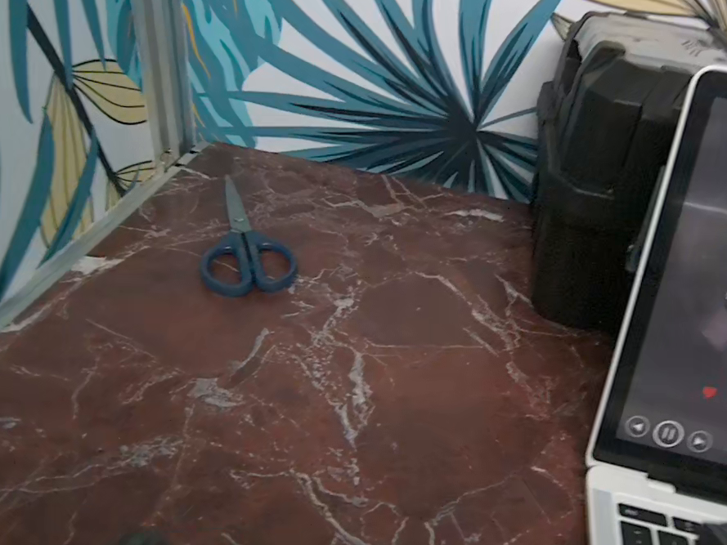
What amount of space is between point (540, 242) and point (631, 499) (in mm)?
177

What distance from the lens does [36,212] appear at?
1.557ft

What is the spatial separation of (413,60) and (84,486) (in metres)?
0.412

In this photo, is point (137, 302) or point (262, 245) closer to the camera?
point (137, 302)

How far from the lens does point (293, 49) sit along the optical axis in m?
0.545

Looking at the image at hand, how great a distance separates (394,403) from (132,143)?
39.5 cm

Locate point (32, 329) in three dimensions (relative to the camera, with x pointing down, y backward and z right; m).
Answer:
(0.031, -0.372, -0.202)

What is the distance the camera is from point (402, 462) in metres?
0.311

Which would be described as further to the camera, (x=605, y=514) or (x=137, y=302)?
(x=137, y=302)

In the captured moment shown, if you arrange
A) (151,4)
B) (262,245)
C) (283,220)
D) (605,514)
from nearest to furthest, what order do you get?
(605,514), (262,245), (283,220), (151,4)

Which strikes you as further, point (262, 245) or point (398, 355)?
point (262, 245)

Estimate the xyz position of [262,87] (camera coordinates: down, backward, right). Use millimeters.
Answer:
(-180, -574, -100)

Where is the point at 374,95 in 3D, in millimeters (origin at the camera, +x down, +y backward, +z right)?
(-169, -549, 13)

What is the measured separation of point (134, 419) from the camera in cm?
32.6

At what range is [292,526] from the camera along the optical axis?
0.282 metres

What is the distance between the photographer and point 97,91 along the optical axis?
51.1cm

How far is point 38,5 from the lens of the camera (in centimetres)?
42.7

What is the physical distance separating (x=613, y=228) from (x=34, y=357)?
1.177 ft

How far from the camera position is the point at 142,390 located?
34.2 centimetres

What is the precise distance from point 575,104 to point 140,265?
32.5 centimetres

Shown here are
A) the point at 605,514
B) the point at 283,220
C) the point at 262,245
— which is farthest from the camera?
the point at 283,220

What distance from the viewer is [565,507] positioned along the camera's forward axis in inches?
11.52

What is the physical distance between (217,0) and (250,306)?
12.08 inches
